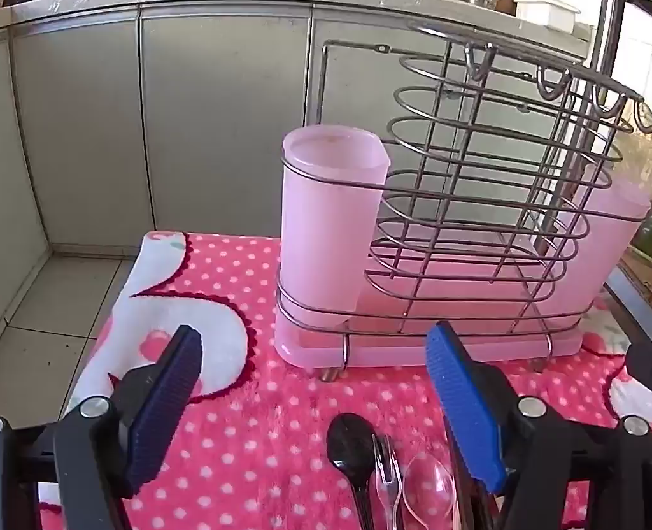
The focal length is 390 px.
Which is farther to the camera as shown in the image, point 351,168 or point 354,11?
point 354,11

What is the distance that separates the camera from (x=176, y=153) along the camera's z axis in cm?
88.8

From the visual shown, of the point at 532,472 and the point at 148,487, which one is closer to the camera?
the point at 532,472

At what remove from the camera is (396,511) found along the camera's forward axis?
0.201m

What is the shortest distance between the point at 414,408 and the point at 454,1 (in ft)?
2.839

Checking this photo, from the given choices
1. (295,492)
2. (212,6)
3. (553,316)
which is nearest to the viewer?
(295,492)

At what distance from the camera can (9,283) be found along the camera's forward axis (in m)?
0.789

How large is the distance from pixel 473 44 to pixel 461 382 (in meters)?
0.139

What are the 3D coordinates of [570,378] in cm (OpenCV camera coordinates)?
(22.1, 10.8, 29.7)

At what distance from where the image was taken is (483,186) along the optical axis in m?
1.041

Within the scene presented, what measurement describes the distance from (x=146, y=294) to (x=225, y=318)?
0.254ft

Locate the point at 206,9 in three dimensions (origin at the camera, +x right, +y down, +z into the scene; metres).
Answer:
(-0.257, -0.544, 0.687)

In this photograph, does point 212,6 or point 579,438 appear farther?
point 212,6

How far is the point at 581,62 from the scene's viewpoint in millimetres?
824

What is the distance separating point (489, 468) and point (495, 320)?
0.247 m

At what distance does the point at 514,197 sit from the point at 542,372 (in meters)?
0.911

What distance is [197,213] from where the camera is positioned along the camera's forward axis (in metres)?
1.000

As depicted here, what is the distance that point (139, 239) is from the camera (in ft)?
3.381

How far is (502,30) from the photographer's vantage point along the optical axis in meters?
0.765

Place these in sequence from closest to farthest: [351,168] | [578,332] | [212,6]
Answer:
[351,168]
[578,332]
[212,6]

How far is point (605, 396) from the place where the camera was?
0.277 metres

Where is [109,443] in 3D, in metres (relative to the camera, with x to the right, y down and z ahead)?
(-0.043, 0.037, 0.065)

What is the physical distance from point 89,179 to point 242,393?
90.1cm
